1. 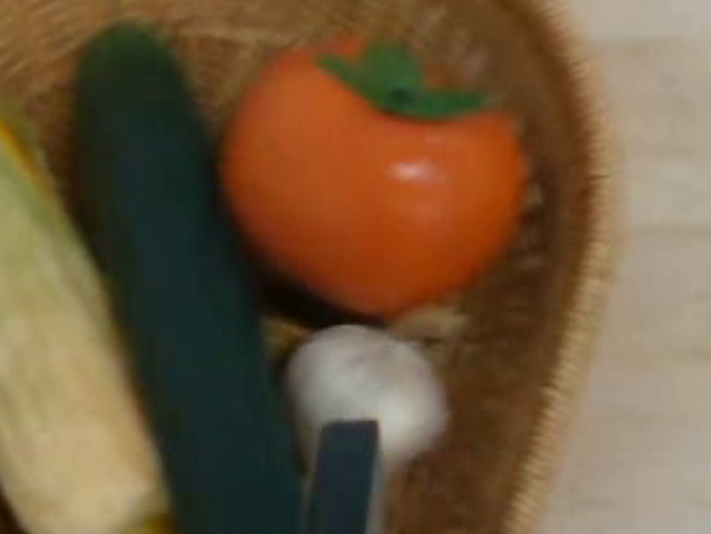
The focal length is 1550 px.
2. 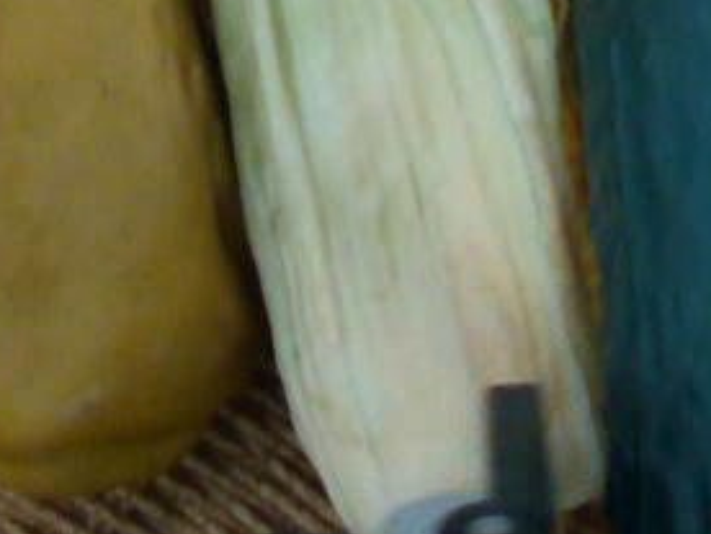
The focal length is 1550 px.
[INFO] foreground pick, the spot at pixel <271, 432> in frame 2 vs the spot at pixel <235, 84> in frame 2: spot at pixel <235, 84> in frame 2
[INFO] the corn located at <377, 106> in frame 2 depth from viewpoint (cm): 21.3
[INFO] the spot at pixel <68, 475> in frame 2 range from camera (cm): 22.6
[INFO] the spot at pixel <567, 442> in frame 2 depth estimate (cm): 20.7
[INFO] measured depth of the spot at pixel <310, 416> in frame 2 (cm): 21.8
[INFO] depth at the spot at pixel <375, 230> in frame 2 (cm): 21.1
